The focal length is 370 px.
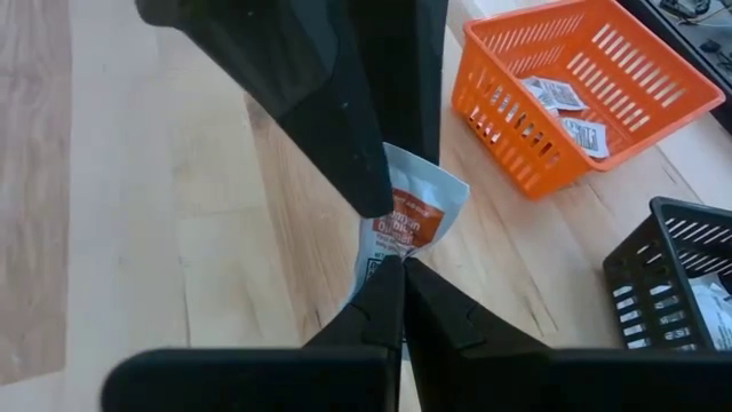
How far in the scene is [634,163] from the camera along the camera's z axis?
0.28 m

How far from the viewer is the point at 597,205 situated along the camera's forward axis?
24.7cm

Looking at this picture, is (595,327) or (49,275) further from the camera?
(595,327)

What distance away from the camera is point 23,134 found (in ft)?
0.59

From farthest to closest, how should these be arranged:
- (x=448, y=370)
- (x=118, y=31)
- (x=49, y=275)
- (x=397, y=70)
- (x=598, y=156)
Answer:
(x=598, y=156) → (x=118, y=31) → (x=49, y=275) → (x=397, y=70) → (x=448, y=370)

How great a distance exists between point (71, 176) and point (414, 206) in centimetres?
17.0

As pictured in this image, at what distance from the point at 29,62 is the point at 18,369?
16.1 centimetres

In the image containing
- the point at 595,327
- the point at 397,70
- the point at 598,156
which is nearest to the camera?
the point at 397,70

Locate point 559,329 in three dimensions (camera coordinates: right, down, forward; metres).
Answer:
(0.101, 0.064, 0.196)

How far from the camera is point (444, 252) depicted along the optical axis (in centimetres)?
20.3

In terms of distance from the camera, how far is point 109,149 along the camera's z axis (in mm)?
186

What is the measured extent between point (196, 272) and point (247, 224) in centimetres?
3.2

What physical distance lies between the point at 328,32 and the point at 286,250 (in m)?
0.12

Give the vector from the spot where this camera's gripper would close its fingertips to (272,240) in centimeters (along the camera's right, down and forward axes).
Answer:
(-5.8, -0.2, 7.4)

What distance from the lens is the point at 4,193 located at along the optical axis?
164mm

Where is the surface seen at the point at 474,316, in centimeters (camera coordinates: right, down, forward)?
(2.0, 2.0, 6.9)

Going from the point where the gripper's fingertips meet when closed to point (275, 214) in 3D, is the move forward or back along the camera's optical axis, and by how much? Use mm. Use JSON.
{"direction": "forward", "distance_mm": 81}

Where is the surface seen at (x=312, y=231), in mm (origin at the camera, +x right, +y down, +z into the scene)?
(-29, 12, 190)

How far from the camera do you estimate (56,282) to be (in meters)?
0.15

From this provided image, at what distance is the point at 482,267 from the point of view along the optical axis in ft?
0.67

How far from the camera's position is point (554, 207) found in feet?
0.78

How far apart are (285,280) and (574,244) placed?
174 mm

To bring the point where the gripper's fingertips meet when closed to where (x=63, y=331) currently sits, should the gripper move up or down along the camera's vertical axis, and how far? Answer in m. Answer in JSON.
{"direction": "down", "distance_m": 0.030}

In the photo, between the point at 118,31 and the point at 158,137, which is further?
the point at 118,31

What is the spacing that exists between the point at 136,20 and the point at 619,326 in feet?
1.11

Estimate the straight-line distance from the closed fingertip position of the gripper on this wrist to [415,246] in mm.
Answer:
8

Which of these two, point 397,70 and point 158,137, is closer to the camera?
point 397,70
